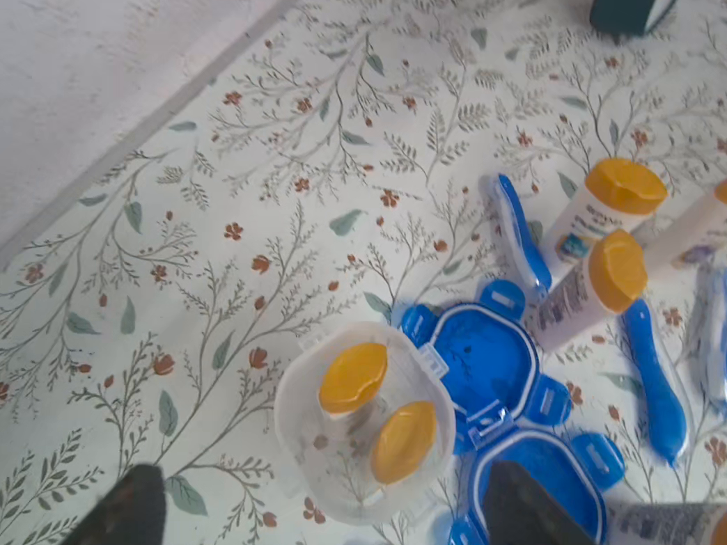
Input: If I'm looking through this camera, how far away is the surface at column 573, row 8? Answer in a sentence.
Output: Its depth is about 522 mm.
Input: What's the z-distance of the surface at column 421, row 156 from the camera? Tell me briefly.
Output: 434 mm.
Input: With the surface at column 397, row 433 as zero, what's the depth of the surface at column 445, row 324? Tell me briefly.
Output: About 138 mm further away.
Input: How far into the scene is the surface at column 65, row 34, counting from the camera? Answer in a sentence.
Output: I'd say 341 mm.
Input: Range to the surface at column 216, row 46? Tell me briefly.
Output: Somewhere near 479 mm.
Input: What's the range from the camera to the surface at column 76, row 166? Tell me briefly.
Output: Estimated at 410 mm.
